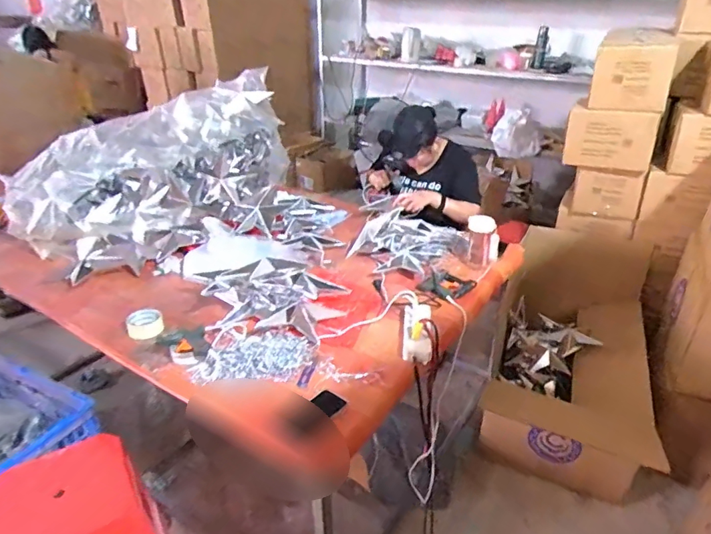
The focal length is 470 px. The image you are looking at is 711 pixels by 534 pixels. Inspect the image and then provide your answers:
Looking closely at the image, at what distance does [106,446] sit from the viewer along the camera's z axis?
1265mm

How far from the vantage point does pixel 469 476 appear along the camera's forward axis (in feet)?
5.42

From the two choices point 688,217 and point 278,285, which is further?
point 688,217

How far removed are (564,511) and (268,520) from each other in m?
0.98

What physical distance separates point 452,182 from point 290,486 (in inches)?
51.76

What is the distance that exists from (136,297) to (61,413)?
57.9 cm

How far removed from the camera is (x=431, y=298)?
4.444 feet

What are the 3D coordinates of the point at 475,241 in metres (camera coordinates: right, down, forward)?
(0.393, -0.083, 1.501)

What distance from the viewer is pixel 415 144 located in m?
1.75

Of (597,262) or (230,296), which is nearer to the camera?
(230,296)

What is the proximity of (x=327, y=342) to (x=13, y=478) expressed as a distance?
876 millimetres

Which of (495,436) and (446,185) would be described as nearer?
(495,436)

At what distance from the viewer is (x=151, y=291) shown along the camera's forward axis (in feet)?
4.62

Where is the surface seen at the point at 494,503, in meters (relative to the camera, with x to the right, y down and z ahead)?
(0.486, 0.823, 1.603)

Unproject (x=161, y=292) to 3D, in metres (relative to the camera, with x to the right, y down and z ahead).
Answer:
(-0.553, 0.074, 1.394)

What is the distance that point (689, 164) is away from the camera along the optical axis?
1.72 metres

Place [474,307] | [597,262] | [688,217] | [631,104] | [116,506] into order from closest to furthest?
[116,506] → [474,307] → [631,104] → [688,217] → [597,262]

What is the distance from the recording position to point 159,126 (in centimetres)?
155.5

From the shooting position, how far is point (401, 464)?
1.44 metres

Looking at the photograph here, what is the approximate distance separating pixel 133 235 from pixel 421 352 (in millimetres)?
960

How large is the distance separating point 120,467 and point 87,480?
0.252 feet

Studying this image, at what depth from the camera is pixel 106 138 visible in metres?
1.50

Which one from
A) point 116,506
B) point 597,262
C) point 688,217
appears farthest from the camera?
point 597,262
